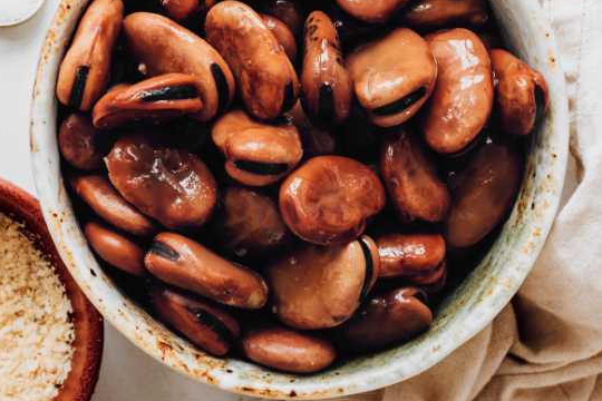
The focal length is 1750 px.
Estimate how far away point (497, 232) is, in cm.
46.7
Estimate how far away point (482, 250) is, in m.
0.471
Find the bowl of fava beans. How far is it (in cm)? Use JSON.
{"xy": [298, 129], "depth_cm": 45.4}
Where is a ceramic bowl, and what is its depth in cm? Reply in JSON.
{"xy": [504, 247], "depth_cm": 45.6}
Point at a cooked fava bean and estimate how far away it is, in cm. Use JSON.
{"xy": [458, 91], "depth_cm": 44.3}
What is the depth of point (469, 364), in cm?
50.0
